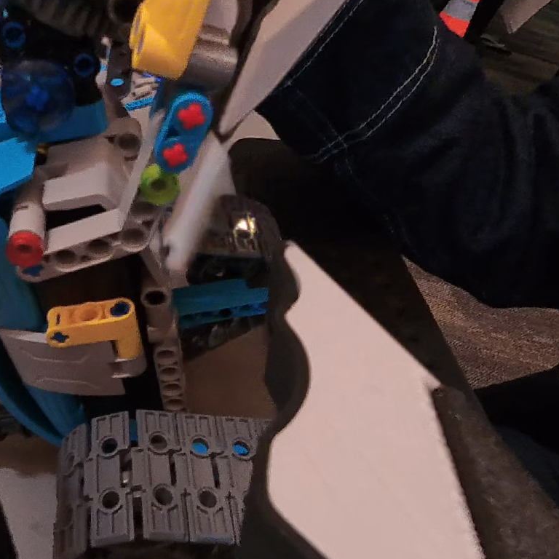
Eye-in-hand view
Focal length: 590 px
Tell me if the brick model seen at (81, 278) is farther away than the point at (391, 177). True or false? false
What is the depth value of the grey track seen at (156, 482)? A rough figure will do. 15cm
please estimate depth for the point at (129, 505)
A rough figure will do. 14cm
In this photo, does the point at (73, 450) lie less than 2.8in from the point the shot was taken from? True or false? false
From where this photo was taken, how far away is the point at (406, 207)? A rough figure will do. 42cm
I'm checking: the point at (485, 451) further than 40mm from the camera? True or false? true
